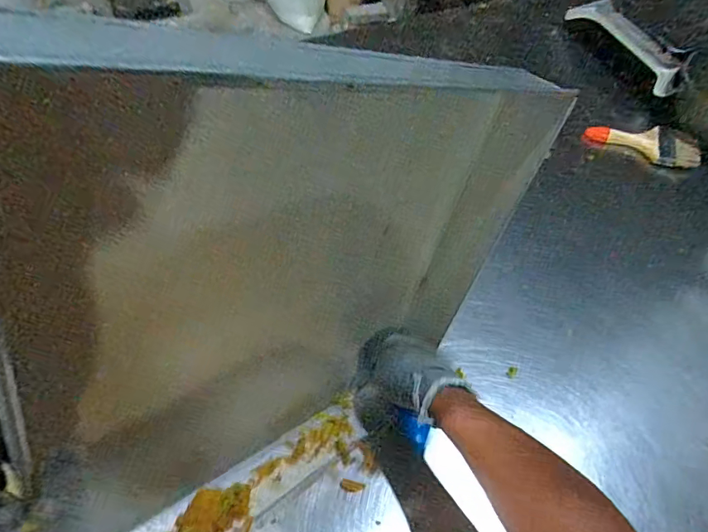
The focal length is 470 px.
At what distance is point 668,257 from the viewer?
0.821 metres

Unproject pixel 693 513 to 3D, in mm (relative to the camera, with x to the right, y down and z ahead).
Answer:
(447, 326, 584)

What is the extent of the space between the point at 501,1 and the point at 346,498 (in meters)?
1.284

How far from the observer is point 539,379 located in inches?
27.17

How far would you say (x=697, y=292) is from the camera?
2.602 feet

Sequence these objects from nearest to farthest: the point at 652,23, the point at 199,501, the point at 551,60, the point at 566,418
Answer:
the point at 199,501
the point at 566,418
the point at 652,23
the point at 551,60

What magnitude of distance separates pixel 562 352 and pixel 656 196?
39.2 centimetres

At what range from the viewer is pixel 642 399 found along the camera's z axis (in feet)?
2.196

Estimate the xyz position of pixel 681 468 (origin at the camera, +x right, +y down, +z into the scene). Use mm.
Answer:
(451, 279, 616)

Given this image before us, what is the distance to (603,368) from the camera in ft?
2.299

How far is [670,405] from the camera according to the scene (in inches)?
26.22

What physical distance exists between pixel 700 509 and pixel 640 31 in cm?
97.7

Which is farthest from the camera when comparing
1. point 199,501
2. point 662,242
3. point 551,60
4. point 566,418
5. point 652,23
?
point 551,60

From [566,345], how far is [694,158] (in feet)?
1.722

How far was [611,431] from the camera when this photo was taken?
64.9 cm

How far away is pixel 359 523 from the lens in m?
0.580

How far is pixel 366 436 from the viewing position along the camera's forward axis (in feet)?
1.996

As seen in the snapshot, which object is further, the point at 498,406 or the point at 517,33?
the point at 517,33

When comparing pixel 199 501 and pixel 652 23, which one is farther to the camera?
pixel 652 23

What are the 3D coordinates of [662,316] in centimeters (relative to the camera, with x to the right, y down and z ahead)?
(51.0, 8.6, 75.9)

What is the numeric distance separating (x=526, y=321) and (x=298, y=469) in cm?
40.9

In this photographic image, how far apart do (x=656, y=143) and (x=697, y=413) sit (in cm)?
56.5

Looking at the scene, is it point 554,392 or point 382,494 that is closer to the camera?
point 382,494
